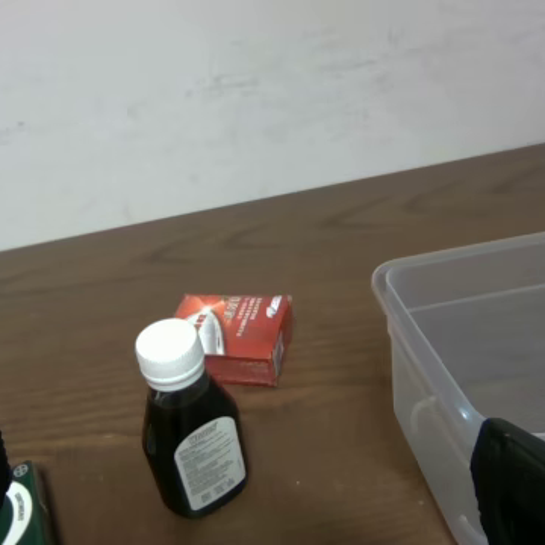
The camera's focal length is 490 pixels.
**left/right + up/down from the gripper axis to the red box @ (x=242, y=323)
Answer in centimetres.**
1.1 right and 11.4 down

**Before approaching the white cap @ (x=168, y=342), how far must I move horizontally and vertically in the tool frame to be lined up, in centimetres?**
2.6 left and 5.3 down

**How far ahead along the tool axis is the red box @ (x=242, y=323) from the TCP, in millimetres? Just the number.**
229

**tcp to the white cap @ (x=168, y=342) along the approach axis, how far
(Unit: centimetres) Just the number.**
11.5

